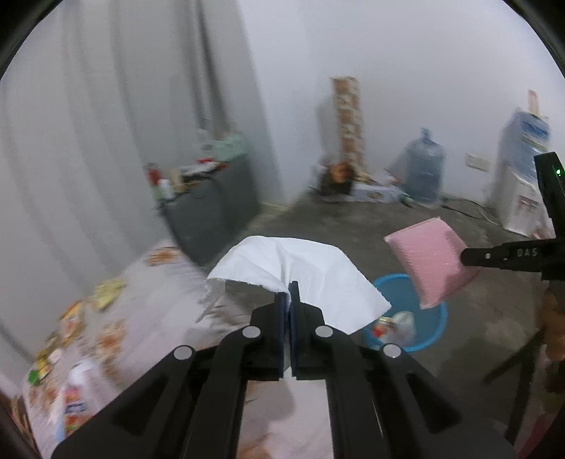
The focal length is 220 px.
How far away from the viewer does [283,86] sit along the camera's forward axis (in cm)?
111.1

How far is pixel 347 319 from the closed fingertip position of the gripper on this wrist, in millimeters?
44

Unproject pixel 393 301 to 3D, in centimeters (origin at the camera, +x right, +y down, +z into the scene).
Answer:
(37.6, 21.8, 64.7)

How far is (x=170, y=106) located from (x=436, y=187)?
5.544ft

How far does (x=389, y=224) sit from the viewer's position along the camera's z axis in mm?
1112

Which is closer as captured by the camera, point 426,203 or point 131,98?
point 131,98

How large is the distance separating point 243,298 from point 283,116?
1074 mm

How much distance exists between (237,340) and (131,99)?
1278 mm

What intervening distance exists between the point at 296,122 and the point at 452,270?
4.575ft

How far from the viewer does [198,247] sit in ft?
3.545

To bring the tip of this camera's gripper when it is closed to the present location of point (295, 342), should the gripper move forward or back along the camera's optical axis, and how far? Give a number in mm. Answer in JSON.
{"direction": "back", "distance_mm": 58}

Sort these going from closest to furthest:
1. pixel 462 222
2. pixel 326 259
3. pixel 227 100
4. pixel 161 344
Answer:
pixel 326 259 → pixel 161 344 → pixel 462 222 → pixel 227 100

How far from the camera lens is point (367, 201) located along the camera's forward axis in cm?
132.1

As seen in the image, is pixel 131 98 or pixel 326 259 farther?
pixel 131 98

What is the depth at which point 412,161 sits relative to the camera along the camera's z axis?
1119mm

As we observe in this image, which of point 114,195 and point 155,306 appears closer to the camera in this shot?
point 155,306

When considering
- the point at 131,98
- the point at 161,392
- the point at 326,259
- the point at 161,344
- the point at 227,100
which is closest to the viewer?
the point at 161,392

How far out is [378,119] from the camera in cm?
122.1

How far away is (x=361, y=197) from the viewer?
4.317 feet

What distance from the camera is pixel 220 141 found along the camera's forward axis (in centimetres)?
112.4

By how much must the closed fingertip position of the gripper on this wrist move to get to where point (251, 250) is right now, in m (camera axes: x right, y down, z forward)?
(-0.020, -0.027, 0.005)

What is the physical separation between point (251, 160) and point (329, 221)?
636 mm

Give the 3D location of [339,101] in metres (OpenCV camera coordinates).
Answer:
(0.357, -0.859, 1.141)

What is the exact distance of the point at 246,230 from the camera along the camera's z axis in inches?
52.12

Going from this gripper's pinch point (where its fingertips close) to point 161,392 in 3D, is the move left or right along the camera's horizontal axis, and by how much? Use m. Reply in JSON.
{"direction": "left", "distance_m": 0.037}

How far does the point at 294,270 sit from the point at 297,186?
1.418 meters

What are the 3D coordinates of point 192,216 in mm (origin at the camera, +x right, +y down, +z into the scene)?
(-446, -104, 999)
